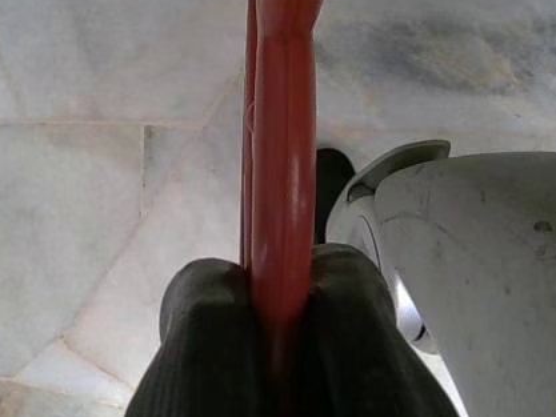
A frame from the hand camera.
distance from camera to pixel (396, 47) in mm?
608

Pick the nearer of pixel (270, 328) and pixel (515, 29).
pixel (270, 328)

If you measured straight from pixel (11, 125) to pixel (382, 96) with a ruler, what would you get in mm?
420

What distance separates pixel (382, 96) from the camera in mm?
610

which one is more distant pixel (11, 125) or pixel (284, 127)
pixel (11, 125)

